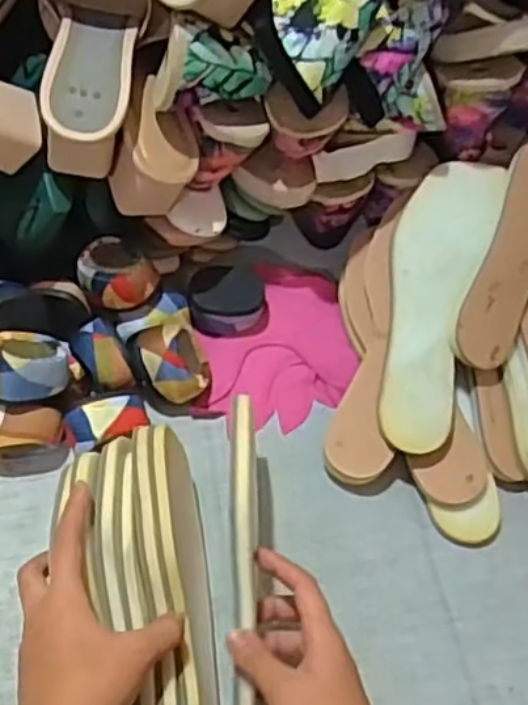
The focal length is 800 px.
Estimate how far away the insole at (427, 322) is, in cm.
61.5
